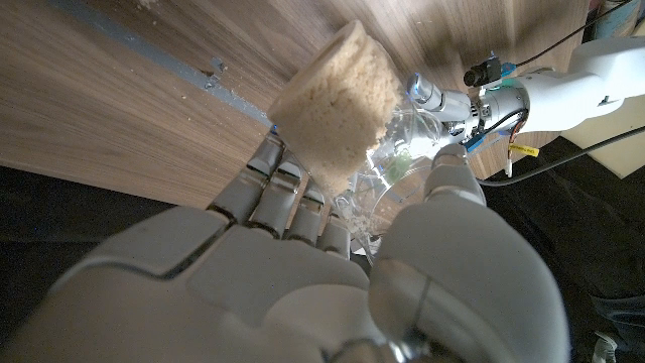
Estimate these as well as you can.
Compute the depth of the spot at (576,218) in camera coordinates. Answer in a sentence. Along the camera's viewing axis, the spot at (576,218) is 29.6 inches out.
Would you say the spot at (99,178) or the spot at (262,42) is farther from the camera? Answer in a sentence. Of the spot at (99,178) and the spot at (262,42), the one sitting further away is the spot at (99,178).
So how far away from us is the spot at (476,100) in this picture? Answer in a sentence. The spot at (476,100) appears at a camera distance of 11.8 inches.
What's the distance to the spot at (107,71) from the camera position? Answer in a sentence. The estimated depth of the spot at (107,71) from the camera is 10.3 inches.
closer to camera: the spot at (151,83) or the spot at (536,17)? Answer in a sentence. Looking at the spot at (151,83) and the spot at (536,17), the camera sits closer to the spot at (151,83).
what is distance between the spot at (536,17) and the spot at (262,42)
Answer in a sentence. The straight-line distance between the spot at (536,17) and the spot at (262,42) is 17.1 inches.
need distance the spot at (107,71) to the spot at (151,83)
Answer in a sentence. Between the spot at (107,71) and the spot at (151,83), the distance is 1.6 inches.
